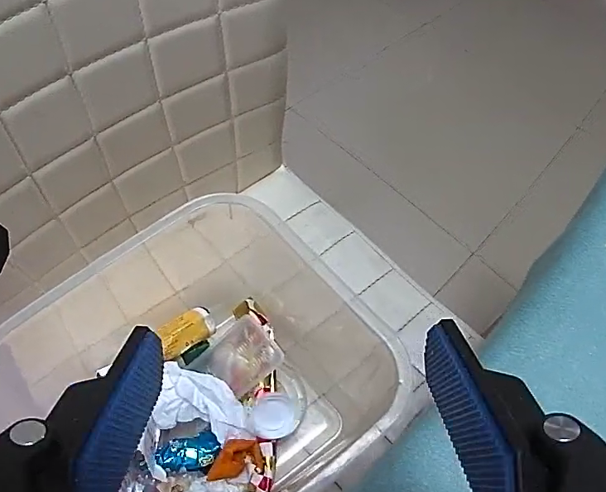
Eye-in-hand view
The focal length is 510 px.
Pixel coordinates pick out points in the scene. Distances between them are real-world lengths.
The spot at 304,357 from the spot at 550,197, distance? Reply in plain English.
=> It comes to 95.5 centimeters.
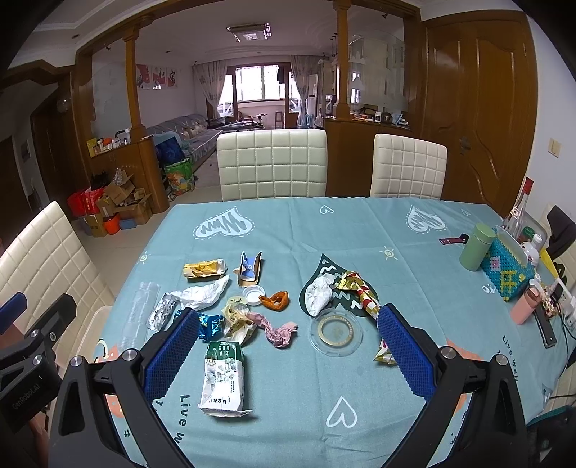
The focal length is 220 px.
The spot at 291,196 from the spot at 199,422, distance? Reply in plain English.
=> It comes to 75.3 centimeters.
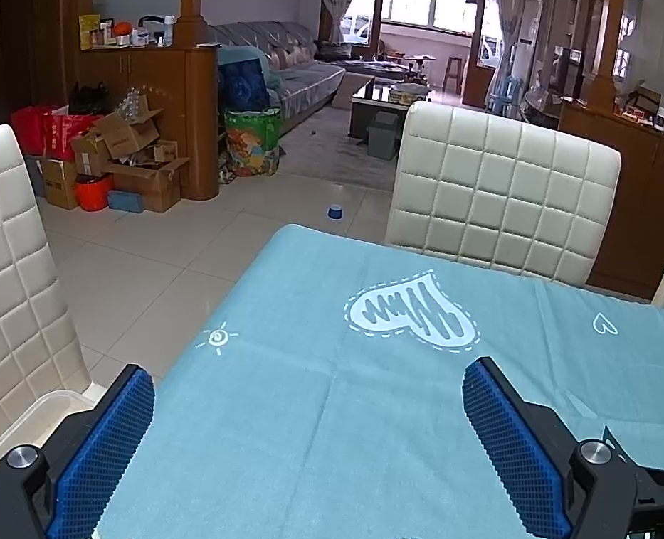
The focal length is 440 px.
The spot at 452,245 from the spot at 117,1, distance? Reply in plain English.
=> It comes to 248.8 centimeters.
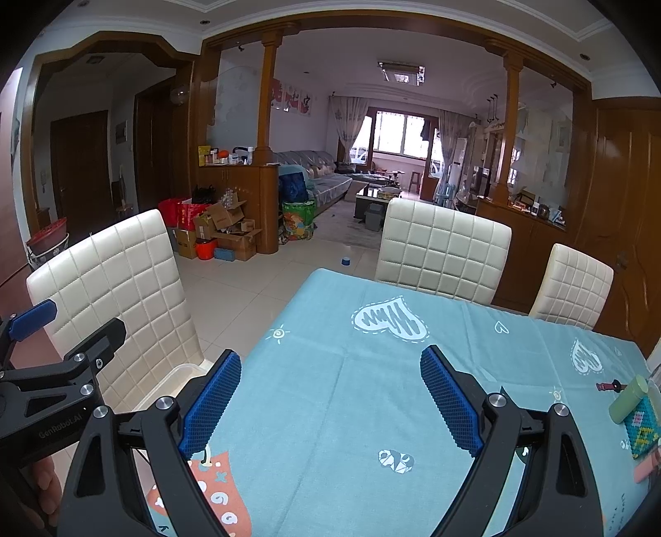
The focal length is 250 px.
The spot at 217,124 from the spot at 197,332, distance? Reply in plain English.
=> It comes to 208.5 centimeters.
